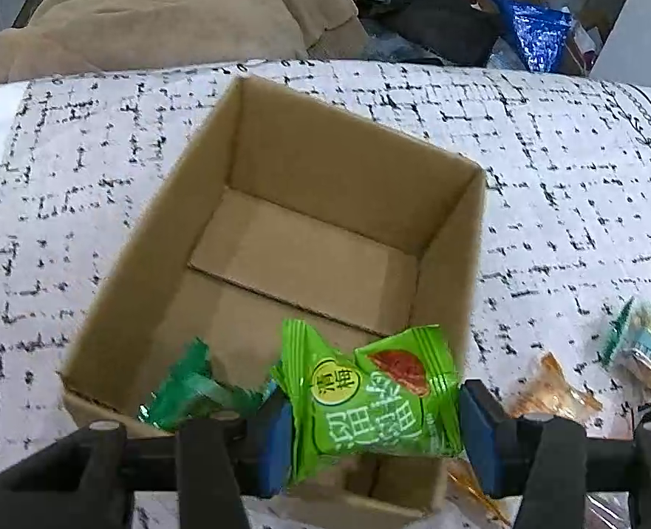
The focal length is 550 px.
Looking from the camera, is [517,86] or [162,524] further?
[517,86]

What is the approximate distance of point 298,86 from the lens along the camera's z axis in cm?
46.5

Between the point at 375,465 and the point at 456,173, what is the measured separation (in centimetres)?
17.2

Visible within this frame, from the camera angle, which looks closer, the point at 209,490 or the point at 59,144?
the point at 209,490

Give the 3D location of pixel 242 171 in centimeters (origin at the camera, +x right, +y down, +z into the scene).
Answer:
(-5.5, -6.1, 35.6)

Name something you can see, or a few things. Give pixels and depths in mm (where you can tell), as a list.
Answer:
- cardboard box [455, 249]
- green wrapper [185, 393]: 256 mm
- green packet [370, 402]: 134 mm

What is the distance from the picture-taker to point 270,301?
334 mm

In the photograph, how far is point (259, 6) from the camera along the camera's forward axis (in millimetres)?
658

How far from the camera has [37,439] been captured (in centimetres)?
26.7

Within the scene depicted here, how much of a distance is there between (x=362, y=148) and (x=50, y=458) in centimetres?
26.5

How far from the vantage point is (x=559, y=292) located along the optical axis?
1.200 feet

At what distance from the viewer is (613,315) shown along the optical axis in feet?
1.181

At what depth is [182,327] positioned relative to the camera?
1.026 feet

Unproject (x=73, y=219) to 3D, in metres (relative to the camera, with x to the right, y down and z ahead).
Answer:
(-0.176, -0.031, 0.353)

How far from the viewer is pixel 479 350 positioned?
13.46 inches

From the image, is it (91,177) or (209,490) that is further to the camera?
(91,177)

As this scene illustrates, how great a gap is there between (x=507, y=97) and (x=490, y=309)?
0.752 ft

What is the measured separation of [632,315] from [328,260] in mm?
207
